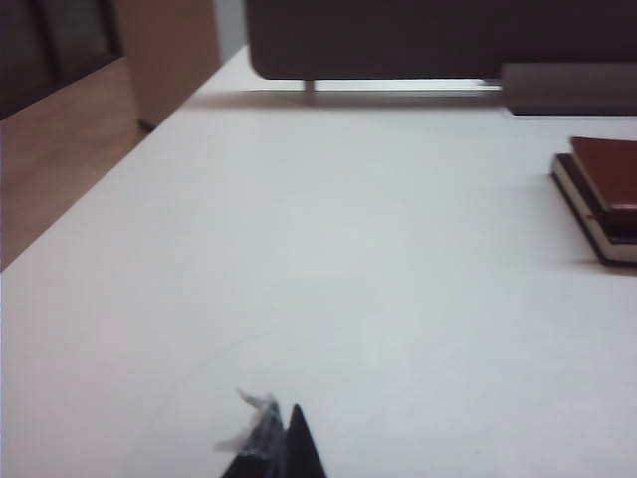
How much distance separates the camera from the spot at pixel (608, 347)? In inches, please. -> 11.4 inches.
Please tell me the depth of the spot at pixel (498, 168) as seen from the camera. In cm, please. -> 51.8 centimetres.
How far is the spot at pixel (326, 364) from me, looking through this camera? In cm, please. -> 28.2 centimetres.
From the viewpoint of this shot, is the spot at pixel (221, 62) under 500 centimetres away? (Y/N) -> Y.
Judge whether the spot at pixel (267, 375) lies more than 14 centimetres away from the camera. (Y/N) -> Y.
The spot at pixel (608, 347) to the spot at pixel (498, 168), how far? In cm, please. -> 27.5 centimetres.
